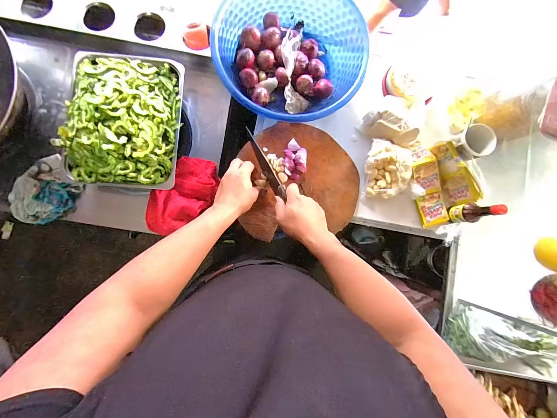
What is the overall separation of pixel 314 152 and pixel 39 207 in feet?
2.253

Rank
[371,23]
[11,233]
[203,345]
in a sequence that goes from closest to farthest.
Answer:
[203,345] < [11,233] < [371,23]

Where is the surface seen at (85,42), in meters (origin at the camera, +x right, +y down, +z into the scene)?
(-0.507, -0.439, 0.671)

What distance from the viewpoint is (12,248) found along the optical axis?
151.2 cm

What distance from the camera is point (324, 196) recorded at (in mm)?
660

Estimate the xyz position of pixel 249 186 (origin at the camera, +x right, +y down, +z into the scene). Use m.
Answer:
(-0.062, -0.048, 0.542)

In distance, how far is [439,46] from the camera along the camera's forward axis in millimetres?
1701

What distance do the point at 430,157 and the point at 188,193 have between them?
63.0 centimetres

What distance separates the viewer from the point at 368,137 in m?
0.680

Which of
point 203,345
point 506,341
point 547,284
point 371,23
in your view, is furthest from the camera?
point 371,23

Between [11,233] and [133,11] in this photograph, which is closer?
[133,11]

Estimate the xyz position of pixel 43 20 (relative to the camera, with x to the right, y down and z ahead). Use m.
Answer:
(-0.590, -0.472, 0.640)

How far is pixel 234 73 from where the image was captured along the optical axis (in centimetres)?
64.7

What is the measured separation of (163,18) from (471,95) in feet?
2.702

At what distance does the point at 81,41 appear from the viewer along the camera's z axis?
67.0 cm

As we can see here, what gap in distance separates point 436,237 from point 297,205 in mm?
407

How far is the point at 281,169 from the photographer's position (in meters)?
0.639

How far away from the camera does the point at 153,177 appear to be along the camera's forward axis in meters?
0.606

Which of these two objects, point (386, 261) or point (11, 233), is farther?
point (11, 233)

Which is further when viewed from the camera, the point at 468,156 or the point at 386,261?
the point at 386,261

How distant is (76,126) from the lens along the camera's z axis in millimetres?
535

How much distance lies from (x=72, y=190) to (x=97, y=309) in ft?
1.629

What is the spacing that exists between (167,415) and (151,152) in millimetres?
530
